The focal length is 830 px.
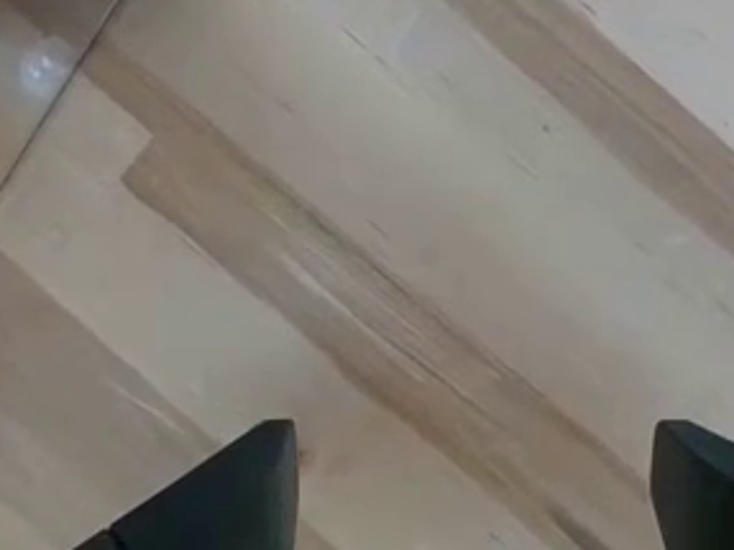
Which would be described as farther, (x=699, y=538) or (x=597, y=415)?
(x=597, y=415)

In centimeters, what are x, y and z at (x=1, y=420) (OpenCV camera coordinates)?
(-8.5, 3.4, 19.8)

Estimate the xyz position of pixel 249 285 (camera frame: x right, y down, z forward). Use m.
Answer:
(-0.027, 0.003, 0.196)

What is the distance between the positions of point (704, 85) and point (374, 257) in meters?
0.087

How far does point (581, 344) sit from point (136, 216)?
108mm

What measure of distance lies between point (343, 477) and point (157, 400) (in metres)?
0.047

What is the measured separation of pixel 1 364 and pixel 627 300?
0.147m

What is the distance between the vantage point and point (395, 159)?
0.196 m

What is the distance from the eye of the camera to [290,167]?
197 mm

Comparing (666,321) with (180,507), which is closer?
(180,507)

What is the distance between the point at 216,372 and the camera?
0.196 meters

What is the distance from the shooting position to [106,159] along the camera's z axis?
0.200 metres

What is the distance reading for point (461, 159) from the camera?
195mm

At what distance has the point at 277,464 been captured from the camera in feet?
0.311

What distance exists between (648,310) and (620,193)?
0.028 m

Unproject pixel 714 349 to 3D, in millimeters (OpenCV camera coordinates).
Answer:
(82, 17, 189)

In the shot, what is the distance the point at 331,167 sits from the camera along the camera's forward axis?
0.646 ft

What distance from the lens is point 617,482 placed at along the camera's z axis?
0.619ft

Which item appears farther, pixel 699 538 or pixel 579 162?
pixel 579 162

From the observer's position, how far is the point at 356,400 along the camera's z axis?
0.193m

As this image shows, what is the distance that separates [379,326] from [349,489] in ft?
0.127
